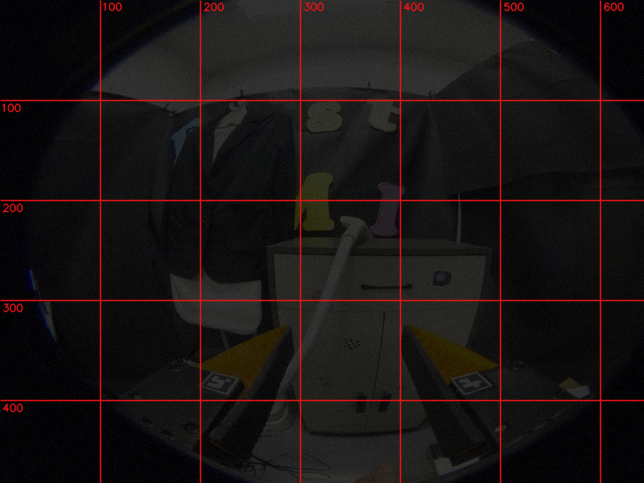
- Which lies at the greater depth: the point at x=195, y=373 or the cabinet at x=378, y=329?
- The cabinet at x=378, y=329 is further away.
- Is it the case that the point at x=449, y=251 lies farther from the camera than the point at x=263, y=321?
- no
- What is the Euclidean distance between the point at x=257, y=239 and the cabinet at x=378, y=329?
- 40.4 cm or so.
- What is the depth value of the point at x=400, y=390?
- Somewhere near 49.5 cm.
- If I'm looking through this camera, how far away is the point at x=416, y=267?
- Close to 45.3 cm.
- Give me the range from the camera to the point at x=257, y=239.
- Depth: 56.5 cm.
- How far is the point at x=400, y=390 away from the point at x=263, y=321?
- Close to 48.6 cm.
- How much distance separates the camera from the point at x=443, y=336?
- It's about 46.4 cm away.
